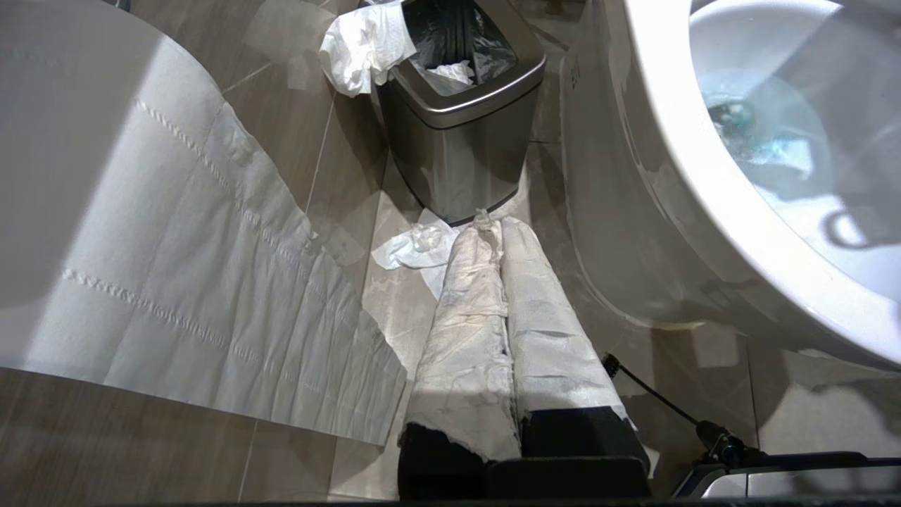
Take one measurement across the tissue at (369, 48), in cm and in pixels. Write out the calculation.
Real span ≈ 10.5 cm
Opposite edges: (321, 64), (409, 36)
Span in pixels = sqrt((409 - 321)^2 + (64 - 36)^2) = 92 px
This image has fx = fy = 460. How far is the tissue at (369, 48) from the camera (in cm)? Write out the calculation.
Distance from the camera = focal length * real span / span in pixels = 460 * 10.5 / 92 = 52.5 cm
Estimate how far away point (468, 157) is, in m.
0.625
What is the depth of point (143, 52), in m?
0.138
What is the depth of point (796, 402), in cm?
70.5
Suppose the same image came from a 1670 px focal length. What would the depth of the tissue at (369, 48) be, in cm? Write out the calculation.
Distance from the camera = focal length * real span / span in pixels = 1670 * 10.5 / 92 = 190.6 cm
